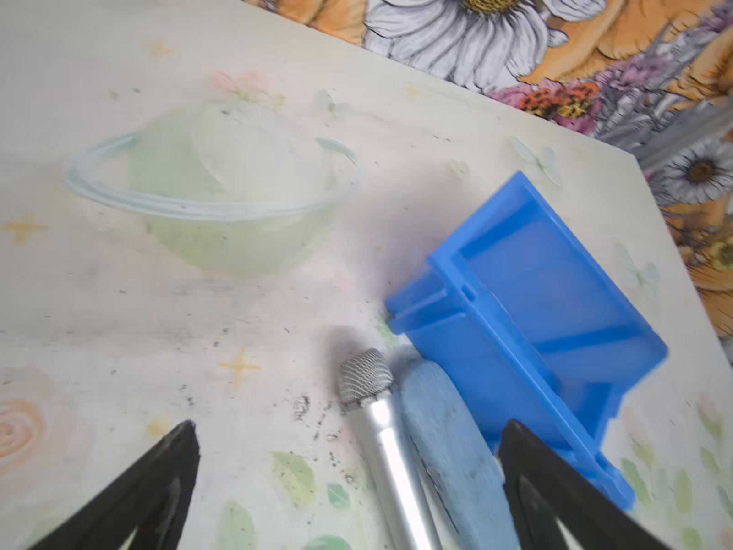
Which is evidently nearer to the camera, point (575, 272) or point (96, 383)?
point (96, 383)

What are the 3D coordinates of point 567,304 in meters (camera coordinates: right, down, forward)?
(0.207, 0.028, 0.331)

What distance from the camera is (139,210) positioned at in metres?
0.26

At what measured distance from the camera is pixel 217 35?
354 millimetres

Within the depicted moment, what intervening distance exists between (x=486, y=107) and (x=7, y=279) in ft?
2.07

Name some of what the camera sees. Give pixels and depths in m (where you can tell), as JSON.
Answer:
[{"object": "clear glass bowl", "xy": [207, 190]}, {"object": "blue bin", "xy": [516, 285], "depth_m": 0.358}, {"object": "silver microphone", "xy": [379, 429], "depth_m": 0.238}]

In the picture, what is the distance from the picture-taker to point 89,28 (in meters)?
0.29

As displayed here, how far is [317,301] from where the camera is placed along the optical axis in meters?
0.29

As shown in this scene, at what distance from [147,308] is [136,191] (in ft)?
0.33

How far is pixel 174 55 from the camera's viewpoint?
321mm

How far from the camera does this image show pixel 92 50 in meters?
0.29

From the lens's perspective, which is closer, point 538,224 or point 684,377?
point 538,224

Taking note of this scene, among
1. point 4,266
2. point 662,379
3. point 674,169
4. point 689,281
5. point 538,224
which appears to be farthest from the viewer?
point 674,169

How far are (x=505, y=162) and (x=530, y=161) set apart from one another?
0.07 m

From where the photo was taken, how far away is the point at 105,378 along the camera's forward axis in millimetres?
210

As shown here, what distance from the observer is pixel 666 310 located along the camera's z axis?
54.0cm

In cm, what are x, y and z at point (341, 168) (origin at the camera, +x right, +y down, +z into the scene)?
(-3.1, -11.7, 35.9)

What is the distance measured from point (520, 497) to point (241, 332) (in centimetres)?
22.3
